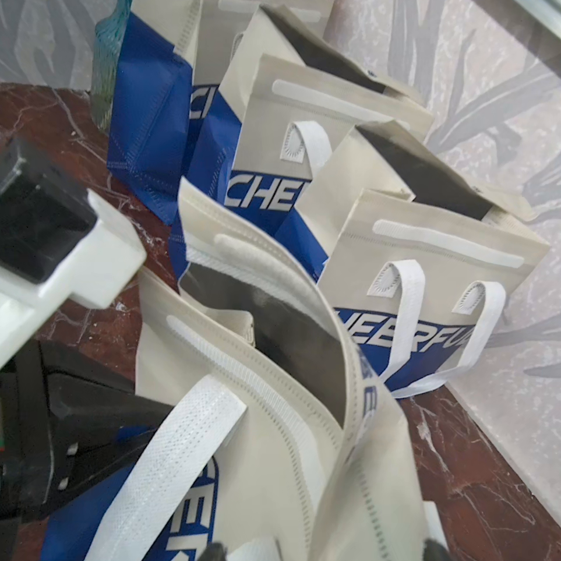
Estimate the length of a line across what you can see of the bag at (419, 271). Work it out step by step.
Real span ≈ 17.8 cm
Opposite edges: (304, 193), (496, 323)
Span in pixels = √((496 − 304)² + (323 − 193)²) = 232 px
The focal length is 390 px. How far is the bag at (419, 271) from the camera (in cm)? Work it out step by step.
Depth = focal length × real span / span in pixels = 390 × 17.8 / 232 = 29.9 cm
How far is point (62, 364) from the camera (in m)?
0.178
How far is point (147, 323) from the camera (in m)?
0.203
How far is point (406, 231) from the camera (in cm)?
25.9
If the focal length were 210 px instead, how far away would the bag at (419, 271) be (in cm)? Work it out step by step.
Depth = focal length × real span / span in pixels = 210 × 17.8 / 232 = 16.1 cm
